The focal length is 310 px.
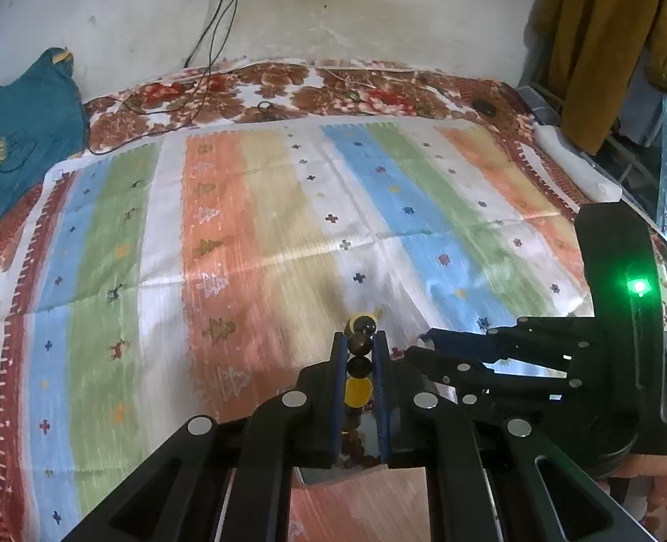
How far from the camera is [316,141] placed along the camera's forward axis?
620mm

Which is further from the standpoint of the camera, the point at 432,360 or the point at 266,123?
the point at 266,123

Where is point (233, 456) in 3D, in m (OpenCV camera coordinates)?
(-0.026, 0.047, 0.064)

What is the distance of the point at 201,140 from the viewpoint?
576 mm

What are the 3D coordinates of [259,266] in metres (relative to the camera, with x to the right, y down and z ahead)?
(-0.100, -0.006, 0.398)

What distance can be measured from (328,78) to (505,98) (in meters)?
0.678

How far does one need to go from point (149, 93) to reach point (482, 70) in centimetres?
123.5

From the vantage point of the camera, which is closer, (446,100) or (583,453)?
(583,453)

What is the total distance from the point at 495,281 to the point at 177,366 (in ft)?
1.500

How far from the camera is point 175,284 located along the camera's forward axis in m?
0.362

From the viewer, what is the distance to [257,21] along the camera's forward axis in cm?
67.2

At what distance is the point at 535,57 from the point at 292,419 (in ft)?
5.117

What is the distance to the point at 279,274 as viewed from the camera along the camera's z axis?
0.394 metres

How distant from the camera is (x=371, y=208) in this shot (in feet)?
1.620

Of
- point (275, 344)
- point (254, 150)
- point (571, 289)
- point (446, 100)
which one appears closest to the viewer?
point (275, 344)

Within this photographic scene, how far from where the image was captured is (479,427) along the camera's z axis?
69 mm

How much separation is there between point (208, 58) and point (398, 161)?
697 millimetres

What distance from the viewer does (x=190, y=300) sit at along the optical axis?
0.352 m

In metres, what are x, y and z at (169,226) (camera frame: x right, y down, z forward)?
(-0.255, -0.068, 0.421)

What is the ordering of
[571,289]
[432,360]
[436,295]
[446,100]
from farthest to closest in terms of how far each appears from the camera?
[446,100]
[571,289]
[436,295]
[432,360]

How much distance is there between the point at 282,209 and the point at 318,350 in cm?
24.0

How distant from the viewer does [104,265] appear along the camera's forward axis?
0.358 m

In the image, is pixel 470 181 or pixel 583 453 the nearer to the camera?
pixel 583 453
